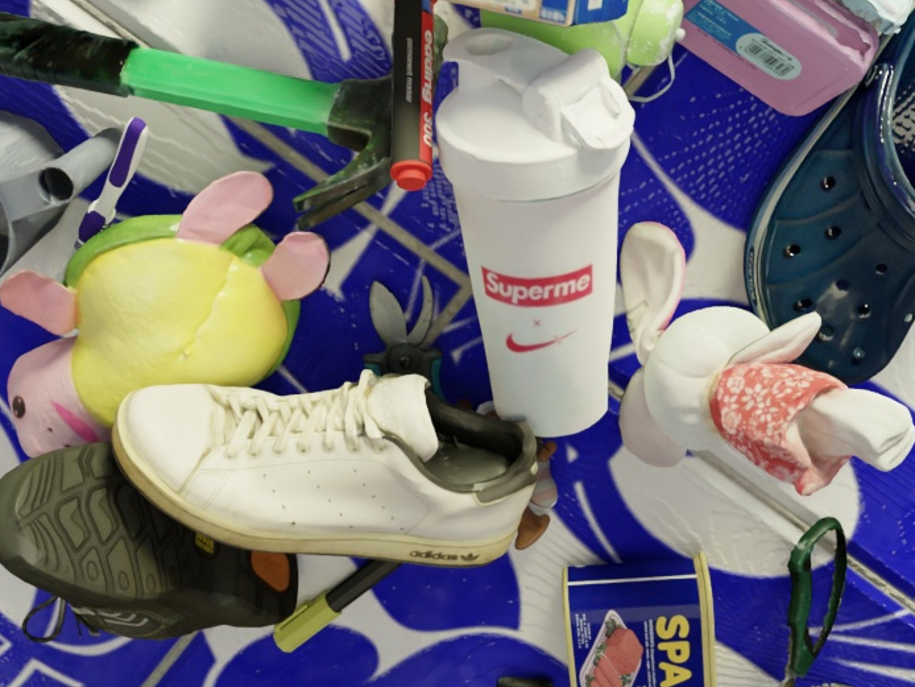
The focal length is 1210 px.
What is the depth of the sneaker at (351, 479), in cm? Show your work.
Edges: (111, 444), (534, 479)
Actual size across the view ≈ 23.3 cm
Size in the image = √((534 - 111)² + (479 - 444)²) = 424 px
Depth = focal length × actual size / size in the image = 1210 × 23.3 / 424 = 66.5 cm
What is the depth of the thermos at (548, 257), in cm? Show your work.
Edges: (541, 41), (504, 418)
Actual size across the view ≈ 20.1 cm
Size in the image = √((541 - 504)² + (418 - 41)²) = 379 px
Depth = focal length × actual size / size in the image = 1210 × 20.1 / 379 = 64.2 cm
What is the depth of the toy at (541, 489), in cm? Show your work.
Edges: (491, 401), (533, 545)
Actual size across the view ≈ 9.3 cm
Size in the image = √((533 - 491)² + (545 - 401)²) = 150 px
Depth = focal length × actual size / size in the image = 1210 × 9.3 / 150 = 75.0 cm
